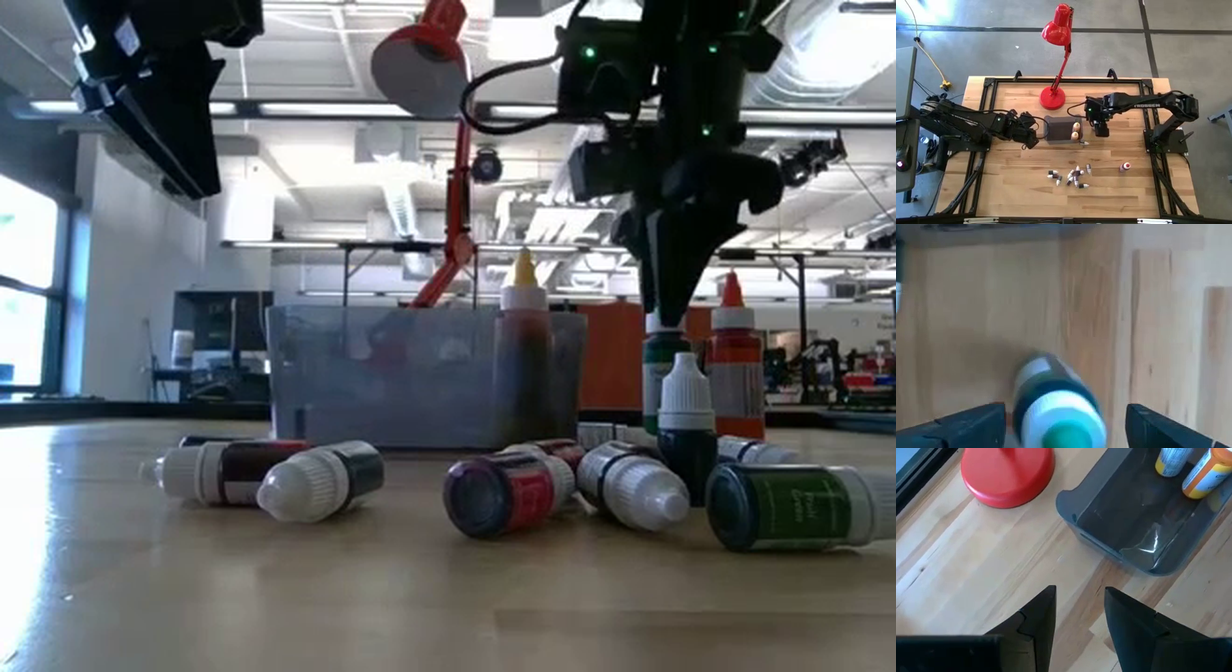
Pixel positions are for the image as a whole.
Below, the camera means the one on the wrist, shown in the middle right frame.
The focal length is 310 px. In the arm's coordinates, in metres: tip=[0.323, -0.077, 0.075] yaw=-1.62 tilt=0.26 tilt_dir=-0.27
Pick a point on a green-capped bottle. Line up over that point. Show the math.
Green-capped bottle: pixel (1058, 432)
Going straight down, the gripper lands at: (1070, 415)
Offset right in the picture: about -0.006 m
Offset up in the picture: about -0.001 m
Picture right, in the arm's axes = (cos(yaw), sin(yaw)) = (cos(-1.62), sin(-1.62)) = (-0.049, -0.999)
Picture up, in the arm's axes = (-sin(yaw), cos(yaw)) = (0.999, -0.049)
Move = offset right * picture right + offset up * picture up = -0.006 * (-0.049, -0.999) + (-0.001) * (0.999, -0.049) = (-0.001, 0.006) m
New position = tip + move = (0.323, -0.077) + (-0.001, 0.006) = (0.322, -0.071) m
Length of the move = sqrt((-0.001)^2 + 0.006^2) = 0.006 m
Lined up before moving (within 0.02 m)? 0.006 < 0.02, so yes
